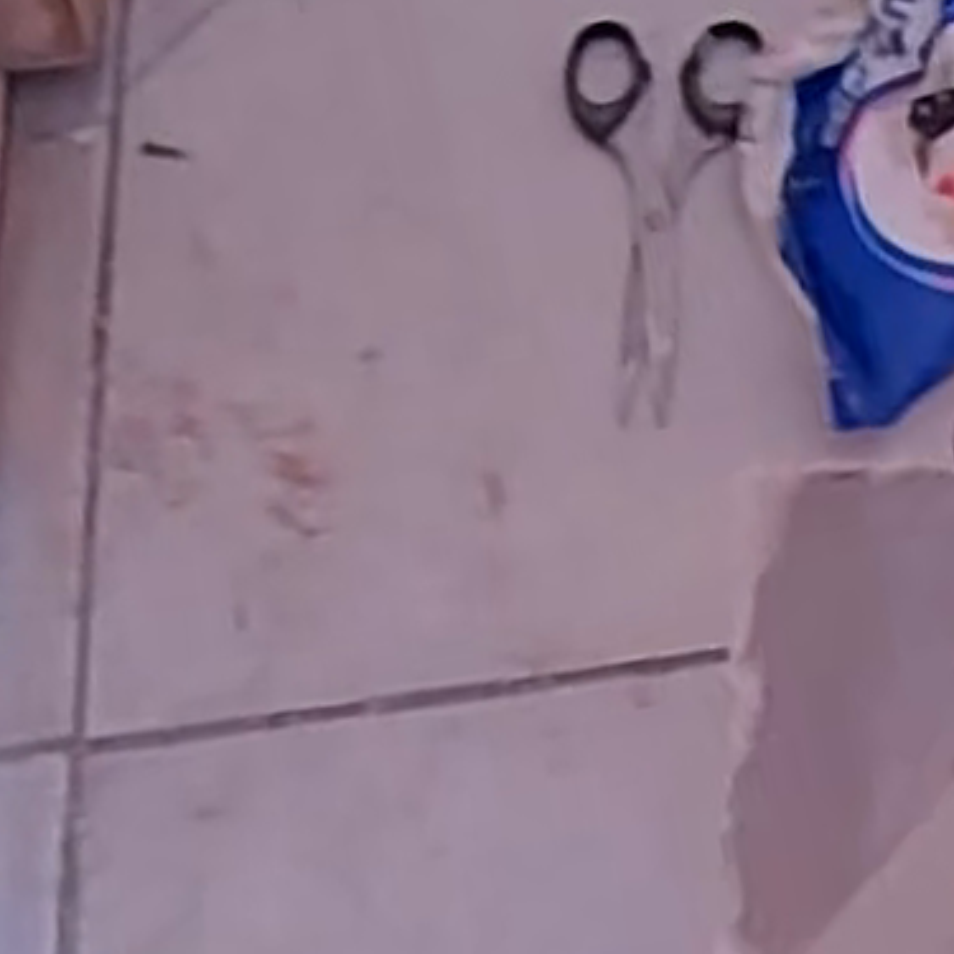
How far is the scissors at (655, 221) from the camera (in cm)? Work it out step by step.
Edges: (729, 18), (621, 422)
Real span parallel to the image plane ≈ 13.1 cm
Span in the image = √((729 − 621)² + (422 − 18)²) = 418 px
Focal length ≈ 2000 px
Depth = focal length × real span / span in the image = 2000 × 13.1 / 418 = 62.7 cm
